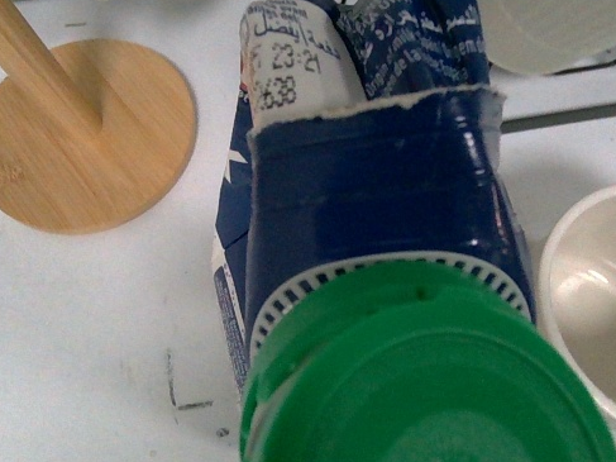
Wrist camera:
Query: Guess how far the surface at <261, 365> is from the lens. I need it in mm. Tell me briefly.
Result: 67 mm or so.
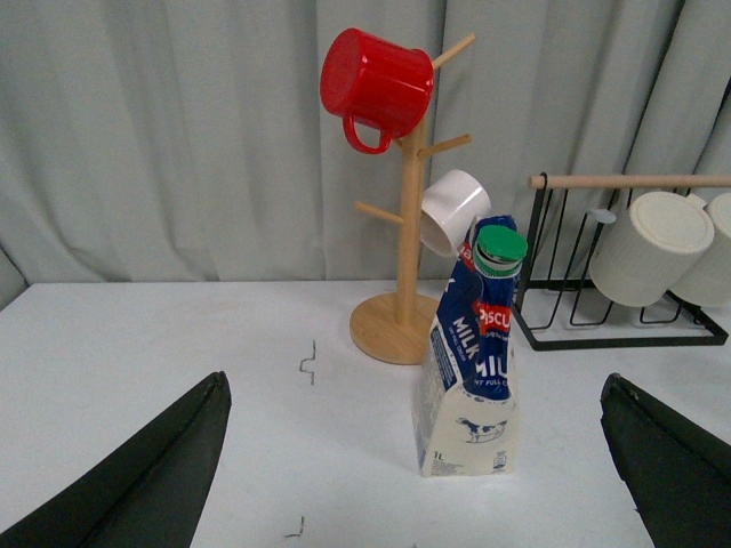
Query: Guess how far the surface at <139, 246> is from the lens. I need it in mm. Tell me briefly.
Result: 563 mm or so.
